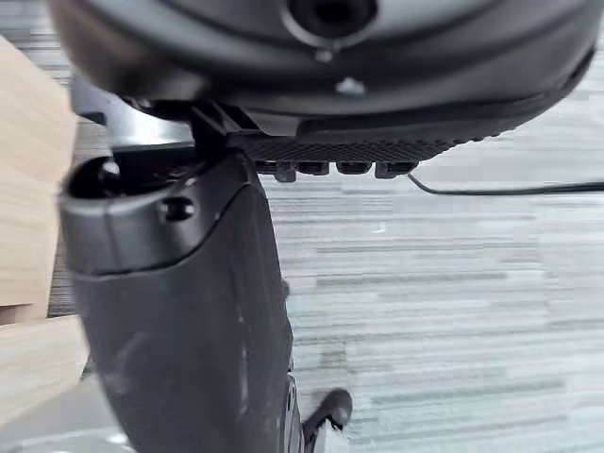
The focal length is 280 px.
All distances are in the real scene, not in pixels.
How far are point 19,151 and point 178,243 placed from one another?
810 millimetres

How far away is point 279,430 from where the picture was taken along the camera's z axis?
8.5cm

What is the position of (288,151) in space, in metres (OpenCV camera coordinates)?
(-0.005, -0.022, 0.079)

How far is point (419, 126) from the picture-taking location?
0.06 meters

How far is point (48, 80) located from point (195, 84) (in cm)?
84.0

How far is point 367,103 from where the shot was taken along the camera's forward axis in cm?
5.4

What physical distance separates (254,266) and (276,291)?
1.5 cm

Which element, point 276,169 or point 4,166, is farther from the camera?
point 4,166

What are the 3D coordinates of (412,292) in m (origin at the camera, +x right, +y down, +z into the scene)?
(0.253, 0.149, 0.681)

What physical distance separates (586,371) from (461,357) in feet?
1.06

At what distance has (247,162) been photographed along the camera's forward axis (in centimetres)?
7.2

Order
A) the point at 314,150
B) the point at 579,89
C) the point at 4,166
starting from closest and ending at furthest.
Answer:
the point at 314,150, the point at 4,166, the point at 579,89

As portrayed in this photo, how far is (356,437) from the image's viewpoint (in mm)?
635

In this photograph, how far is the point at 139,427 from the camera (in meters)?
0.06

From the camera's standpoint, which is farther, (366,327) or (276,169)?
(366,327)

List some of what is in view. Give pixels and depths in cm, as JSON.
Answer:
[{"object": "carpet", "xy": [473, 283], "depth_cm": 69.1}]

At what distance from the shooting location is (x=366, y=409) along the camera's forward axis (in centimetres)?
64.4

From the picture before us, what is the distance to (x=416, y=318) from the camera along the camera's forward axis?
674mm
